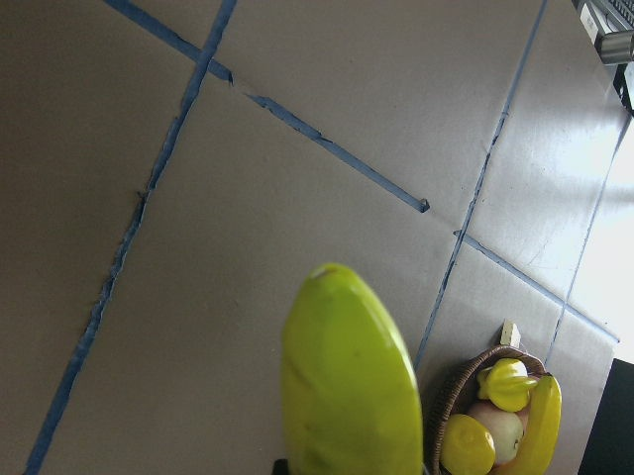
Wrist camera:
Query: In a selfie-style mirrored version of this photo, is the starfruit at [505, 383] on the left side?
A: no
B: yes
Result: B
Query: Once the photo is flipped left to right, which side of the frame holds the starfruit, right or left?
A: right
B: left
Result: B
